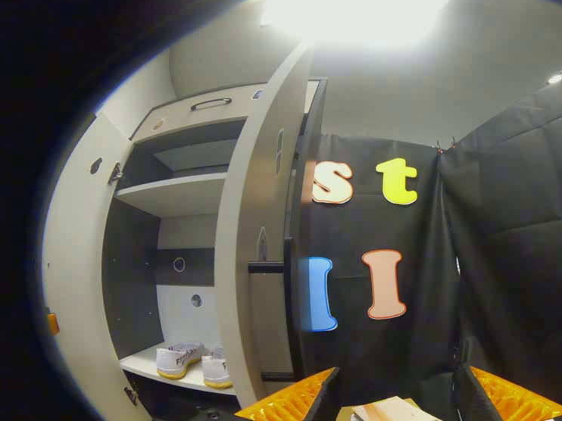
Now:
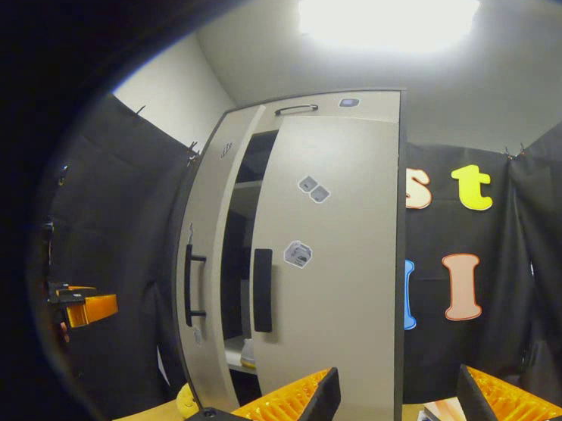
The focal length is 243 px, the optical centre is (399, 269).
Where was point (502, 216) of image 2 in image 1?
[428, 210]
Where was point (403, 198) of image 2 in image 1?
[300, 193]
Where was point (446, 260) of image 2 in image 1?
[366, 257]
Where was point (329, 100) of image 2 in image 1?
[244, 92]
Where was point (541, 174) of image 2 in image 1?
[470, 168]
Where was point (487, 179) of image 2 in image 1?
[413, 172]
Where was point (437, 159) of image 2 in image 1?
[362, 152]
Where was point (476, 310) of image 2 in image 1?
[401, 308]
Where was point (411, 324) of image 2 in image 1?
[332, 324]
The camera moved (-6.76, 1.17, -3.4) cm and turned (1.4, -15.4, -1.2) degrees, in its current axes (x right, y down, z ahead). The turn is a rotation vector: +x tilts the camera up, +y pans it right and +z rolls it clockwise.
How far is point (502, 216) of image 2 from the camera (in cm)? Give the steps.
Same point in image 1: (428, 210)
Lens distortion: too large to triangulate
Estimated depth ≈ 104.0 cm
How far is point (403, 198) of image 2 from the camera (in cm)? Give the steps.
Same point in image 1: (300, 193)
Lens distortion: too large to triangulate
Estimated depth ≈ 43.8 cm
